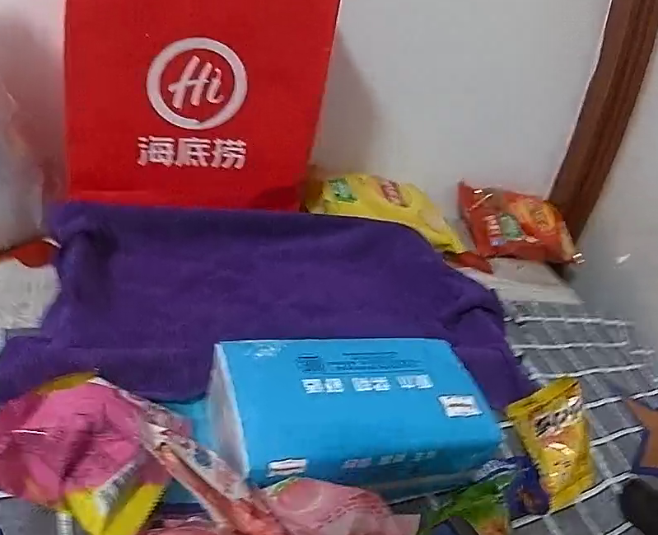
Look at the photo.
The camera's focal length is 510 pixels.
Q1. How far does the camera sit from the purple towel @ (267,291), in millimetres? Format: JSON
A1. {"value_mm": 423}

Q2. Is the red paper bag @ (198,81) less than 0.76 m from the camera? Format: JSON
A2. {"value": true}

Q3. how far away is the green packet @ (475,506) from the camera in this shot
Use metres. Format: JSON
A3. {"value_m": 0.22}

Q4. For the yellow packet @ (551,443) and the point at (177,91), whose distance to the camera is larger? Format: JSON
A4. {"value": "point at (177,91)"}

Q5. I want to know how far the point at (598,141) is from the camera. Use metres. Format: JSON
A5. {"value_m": 0.69}

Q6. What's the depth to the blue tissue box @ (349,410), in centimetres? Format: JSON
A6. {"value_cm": 25}

